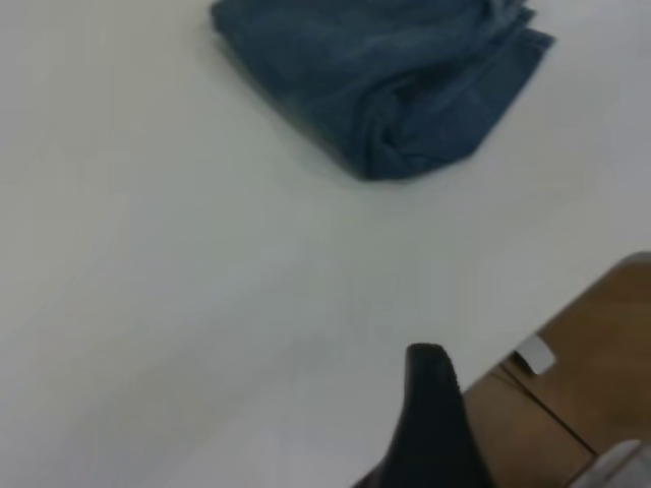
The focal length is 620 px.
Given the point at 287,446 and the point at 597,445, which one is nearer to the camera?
the point at 287,446

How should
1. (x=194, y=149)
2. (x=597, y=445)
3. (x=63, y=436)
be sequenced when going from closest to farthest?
1. (x=63, y=436)
2. (x=194, y=149)
3. (x=597, y=445)

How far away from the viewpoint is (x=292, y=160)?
525 mm

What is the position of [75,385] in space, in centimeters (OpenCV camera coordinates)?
(-17.3, 9.1, 42.6)

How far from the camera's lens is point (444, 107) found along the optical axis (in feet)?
1.740

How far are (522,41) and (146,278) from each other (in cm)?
39.6

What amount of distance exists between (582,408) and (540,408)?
73 millimetres

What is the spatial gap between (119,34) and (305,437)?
0.408 meters

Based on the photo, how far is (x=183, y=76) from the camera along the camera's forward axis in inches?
22.15

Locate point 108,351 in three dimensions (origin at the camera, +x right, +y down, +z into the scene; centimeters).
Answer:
(-15.6, 7.0, 43.8)

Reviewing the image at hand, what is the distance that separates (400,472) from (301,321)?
14.83 inches

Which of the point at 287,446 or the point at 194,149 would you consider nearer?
the point at 287,446

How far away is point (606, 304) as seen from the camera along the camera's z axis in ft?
3.917

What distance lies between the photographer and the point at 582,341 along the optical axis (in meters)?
1.159

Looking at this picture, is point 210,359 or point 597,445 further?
point 597,445

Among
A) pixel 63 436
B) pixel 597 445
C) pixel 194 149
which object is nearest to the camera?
pixel 63 436

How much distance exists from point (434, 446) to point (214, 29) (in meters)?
0.571

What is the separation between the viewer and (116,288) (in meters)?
0.462

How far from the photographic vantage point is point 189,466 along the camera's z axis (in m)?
0.406

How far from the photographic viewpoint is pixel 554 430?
1081mm

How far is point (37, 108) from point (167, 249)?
0.605 ft

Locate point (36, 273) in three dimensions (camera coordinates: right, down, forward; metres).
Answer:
(-0.218, 0.016, 0.464)

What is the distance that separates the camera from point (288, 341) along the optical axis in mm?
449
